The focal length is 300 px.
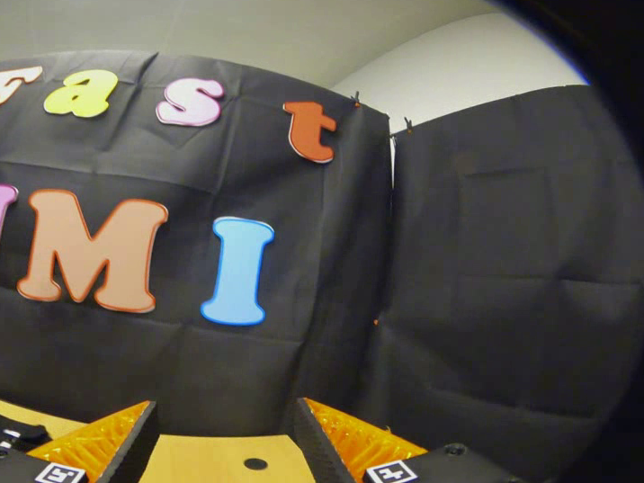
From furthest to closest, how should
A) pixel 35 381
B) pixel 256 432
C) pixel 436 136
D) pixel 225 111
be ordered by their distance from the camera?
pixel 436 136 → pixel 225 111 → pixel 256 432 → pixel 35 381

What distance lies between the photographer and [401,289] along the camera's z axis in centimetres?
100.2

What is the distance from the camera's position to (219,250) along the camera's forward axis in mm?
763

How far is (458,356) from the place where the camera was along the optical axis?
763mm

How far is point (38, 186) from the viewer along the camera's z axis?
0.511 m

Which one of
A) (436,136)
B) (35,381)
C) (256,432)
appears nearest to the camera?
(35,381)

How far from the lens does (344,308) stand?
37.28 inches

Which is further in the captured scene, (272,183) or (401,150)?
(401,150)

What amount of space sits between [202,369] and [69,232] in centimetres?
55.3

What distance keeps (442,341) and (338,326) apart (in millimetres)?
349

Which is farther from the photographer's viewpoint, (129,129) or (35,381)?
(129,129)

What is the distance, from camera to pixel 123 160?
2.196 feet

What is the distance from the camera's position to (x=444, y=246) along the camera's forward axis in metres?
0.944

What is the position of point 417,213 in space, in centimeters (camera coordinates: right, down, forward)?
(36.3, -12.8, 106.8)

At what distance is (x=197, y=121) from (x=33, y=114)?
1.782ft

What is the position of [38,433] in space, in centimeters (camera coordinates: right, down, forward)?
(-52.1, 41.6, 24.6)

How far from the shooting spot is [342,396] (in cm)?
90.2

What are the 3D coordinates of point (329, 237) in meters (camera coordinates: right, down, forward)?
(0.025, -0.015, 0.933)

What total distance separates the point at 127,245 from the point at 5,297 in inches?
15.23

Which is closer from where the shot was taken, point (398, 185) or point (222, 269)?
point (222, 269)

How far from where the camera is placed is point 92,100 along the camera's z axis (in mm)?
633

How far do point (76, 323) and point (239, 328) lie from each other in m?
0.445

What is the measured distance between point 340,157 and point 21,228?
1.053 meters
